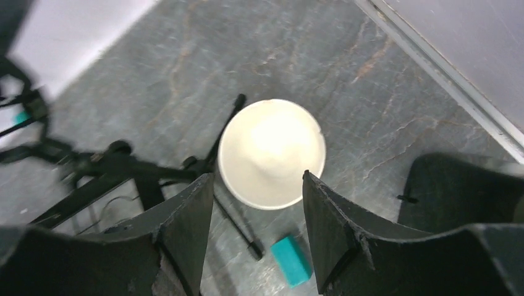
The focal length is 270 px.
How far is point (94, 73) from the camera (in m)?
0.48
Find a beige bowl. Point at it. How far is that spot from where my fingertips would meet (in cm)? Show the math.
Where the fingertips would meet: pixel (257, 179), depth ≈ 15.0 cm
Beige bowl: pixel (272, 147), depth ≈ 33.7 cm
Forward = object depth − fingertip depth = 33.7 − 15.0 = 18.7 cm
Right of the fingertips ≈ 1.6 cm
Down from the fingertips ≈ -1.8 cm
Straight-line distance = √(forward² + right² + down²) = √(18.7² + 1.6² + (-1.8)²) = 18.9 cm
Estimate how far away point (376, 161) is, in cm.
30.6
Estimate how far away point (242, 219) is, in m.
0.34
